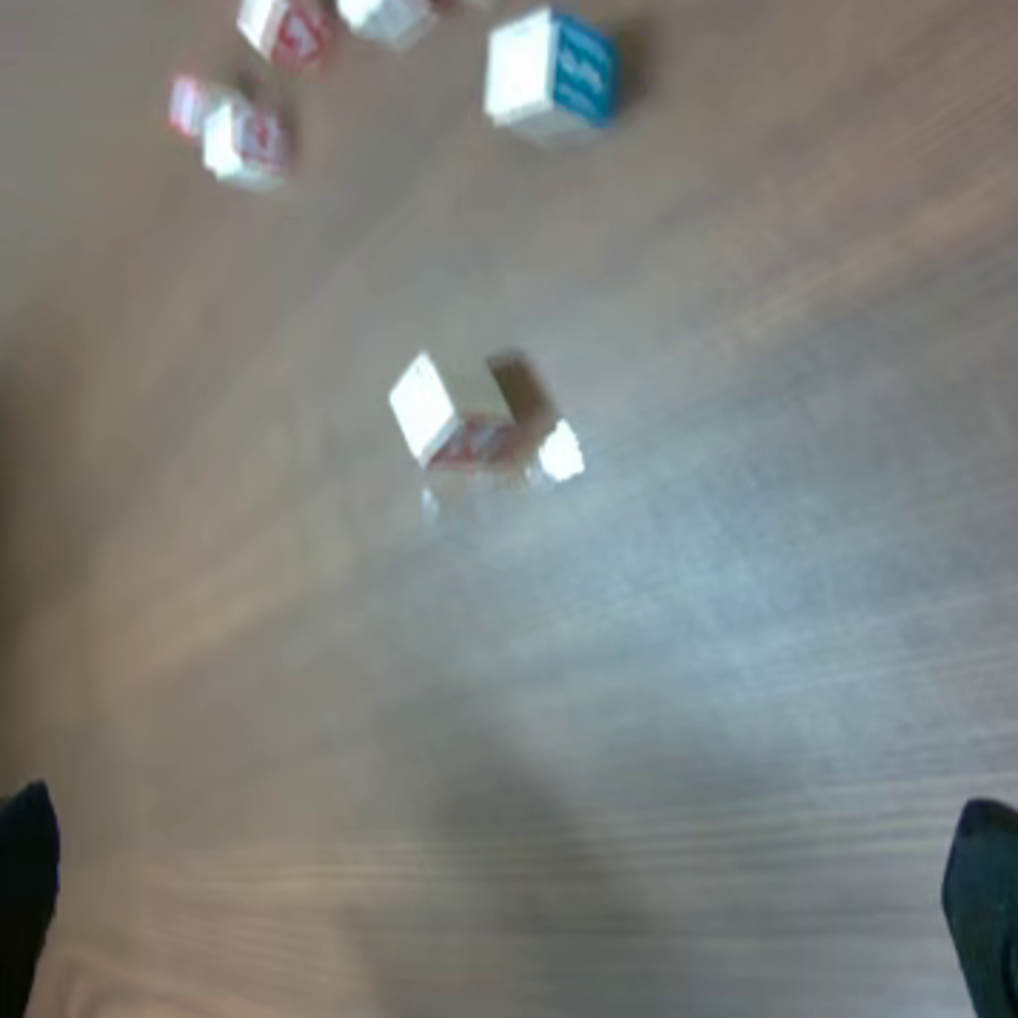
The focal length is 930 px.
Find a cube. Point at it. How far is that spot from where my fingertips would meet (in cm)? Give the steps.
Where the fingertips would meet: at (499, 841), depth ≈ 9.5 cm
Cube: at (551, 72), depth ≈ 30.4 cm
Forward = object depth - fingertip depth = 30.4 - 9.5 = 20.9 cm
Right of the fingertips ≈ 1.7 cm
Down from the fingertips ≈ -17.7 cm
Total distance = √(forward² + right² + down²) = √(20.9² + 1.7² + (-17.7)²) = 27.4 cm
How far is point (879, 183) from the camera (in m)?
0.245
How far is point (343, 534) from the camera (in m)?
0.440
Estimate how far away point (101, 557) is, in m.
0.697
